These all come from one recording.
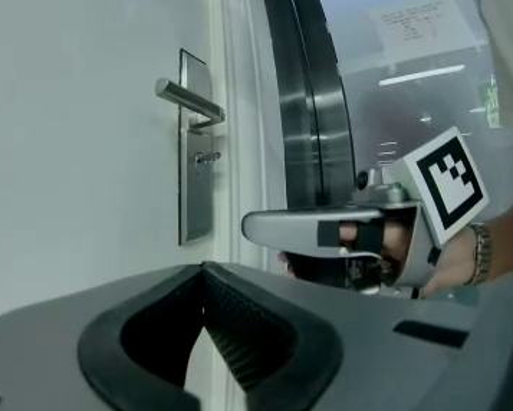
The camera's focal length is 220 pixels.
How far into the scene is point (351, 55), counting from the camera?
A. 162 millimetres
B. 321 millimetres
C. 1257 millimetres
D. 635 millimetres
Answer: D.
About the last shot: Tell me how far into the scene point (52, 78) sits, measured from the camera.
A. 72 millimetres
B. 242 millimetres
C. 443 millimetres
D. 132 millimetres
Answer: D.
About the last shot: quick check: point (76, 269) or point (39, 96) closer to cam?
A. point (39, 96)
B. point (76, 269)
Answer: A.
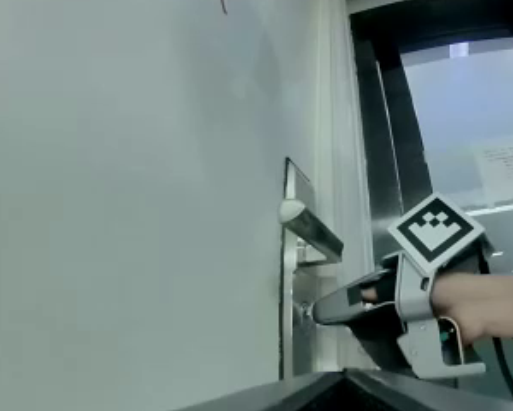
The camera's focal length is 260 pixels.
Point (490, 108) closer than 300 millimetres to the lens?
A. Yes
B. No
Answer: B.
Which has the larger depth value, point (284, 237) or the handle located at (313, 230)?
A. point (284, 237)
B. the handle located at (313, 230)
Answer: A.
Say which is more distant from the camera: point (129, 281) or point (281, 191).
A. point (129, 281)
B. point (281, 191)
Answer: B.
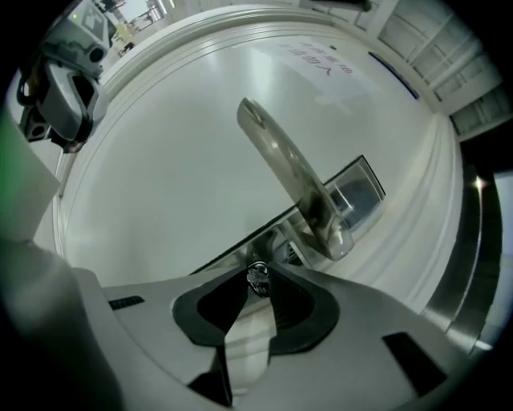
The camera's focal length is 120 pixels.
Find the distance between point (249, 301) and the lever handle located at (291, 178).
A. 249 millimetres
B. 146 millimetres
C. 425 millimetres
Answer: B.
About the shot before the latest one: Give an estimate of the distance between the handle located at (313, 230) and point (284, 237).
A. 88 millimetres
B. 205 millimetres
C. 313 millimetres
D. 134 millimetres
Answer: A.
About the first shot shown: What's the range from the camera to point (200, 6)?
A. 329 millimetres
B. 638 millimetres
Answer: A.
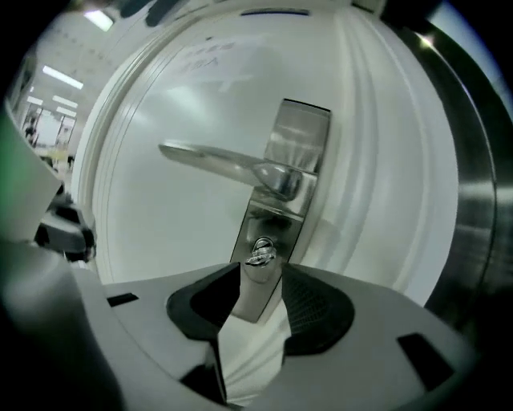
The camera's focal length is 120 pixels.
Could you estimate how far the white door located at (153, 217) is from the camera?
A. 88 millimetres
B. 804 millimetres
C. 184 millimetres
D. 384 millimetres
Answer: C.
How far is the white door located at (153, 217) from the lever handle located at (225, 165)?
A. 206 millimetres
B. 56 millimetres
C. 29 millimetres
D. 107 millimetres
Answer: A.
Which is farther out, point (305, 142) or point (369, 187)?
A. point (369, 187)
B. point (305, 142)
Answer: B.
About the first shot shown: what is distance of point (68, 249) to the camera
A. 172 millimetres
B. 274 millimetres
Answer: A.
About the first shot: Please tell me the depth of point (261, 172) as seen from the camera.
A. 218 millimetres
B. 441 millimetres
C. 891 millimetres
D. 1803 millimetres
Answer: B.
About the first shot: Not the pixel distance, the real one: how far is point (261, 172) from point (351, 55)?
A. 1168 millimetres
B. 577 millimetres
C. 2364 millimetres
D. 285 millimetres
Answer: B.
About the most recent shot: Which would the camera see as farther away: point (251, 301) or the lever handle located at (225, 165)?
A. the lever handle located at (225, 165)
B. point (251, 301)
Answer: B.
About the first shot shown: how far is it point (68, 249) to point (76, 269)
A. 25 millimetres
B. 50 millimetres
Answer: A.
